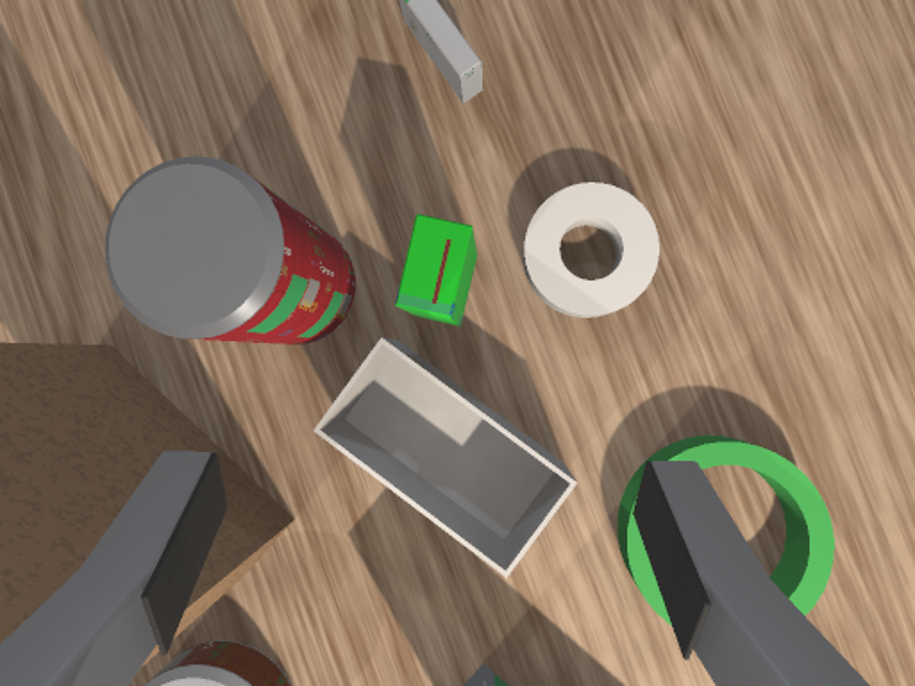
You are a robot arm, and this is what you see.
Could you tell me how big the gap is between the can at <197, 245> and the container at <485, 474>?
3 cm
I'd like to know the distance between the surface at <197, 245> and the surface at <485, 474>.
19 cm
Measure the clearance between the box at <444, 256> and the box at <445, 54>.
8 cm
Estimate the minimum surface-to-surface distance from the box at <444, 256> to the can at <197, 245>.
4 cm
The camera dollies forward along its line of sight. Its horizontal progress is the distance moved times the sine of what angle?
4 degrees
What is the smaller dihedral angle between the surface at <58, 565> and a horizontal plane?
90 degrees
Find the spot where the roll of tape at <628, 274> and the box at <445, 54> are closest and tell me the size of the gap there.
7 cm
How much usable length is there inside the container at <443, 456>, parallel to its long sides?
11 cm
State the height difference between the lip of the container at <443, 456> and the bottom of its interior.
5 cm
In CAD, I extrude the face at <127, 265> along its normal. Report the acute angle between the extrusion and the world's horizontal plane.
90 degrees
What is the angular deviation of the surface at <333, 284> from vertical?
0 degrees
